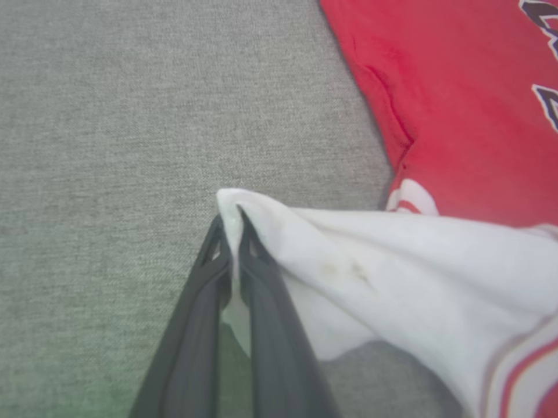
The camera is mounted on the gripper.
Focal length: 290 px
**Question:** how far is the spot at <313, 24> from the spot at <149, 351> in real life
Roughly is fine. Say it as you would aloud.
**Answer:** seventeen centimetres

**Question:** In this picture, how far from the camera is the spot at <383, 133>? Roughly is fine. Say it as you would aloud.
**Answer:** thirteen centimetres

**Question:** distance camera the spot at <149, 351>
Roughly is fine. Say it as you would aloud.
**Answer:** nine centimetres

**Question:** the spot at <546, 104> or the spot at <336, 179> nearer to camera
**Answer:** the spot at <336, 179>

